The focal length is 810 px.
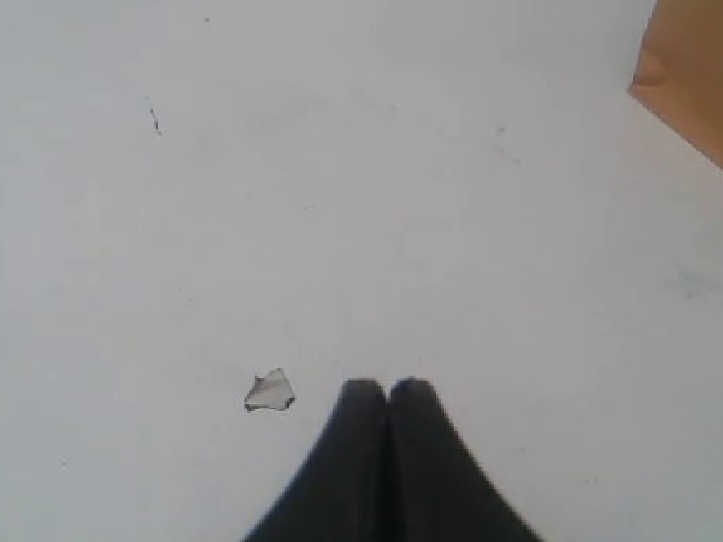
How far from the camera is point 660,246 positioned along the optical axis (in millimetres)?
461

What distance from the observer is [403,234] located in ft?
1.461

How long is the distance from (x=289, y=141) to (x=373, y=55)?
13.2 cm

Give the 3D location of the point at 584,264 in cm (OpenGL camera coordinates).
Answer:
(12.1, 0.4, -44.2)

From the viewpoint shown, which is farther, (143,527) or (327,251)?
(327,251)

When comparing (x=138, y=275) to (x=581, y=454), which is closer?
(x=581, y=454)

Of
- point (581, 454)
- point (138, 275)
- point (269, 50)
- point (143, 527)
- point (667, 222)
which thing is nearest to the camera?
point (143, 527)

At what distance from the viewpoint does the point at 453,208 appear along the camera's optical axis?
18.38 inches

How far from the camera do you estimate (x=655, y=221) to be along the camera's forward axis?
0.478 meters

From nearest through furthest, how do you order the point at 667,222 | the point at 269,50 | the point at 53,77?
the point at 667,222, the point at 53,77, the point at 269,50

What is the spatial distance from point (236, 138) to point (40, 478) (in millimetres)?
243

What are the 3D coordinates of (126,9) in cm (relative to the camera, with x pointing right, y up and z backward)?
(-17.5, 19.5, -60.3)

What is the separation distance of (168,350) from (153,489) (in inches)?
2.74

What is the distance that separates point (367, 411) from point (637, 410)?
29.5cm

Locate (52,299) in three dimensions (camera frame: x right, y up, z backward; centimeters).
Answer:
(-14.3, -1.3, -38.5)

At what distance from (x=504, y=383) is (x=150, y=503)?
16.0 centimetres

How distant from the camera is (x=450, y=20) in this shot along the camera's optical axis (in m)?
0.643

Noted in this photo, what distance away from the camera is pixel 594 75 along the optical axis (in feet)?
1.972

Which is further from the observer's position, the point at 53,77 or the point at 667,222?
the point at 53,77

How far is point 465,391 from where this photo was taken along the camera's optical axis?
36.8 centimetres

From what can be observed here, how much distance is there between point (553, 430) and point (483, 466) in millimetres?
39

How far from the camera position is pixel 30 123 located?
19.08 inches

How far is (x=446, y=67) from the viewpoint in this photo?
23.17 inches
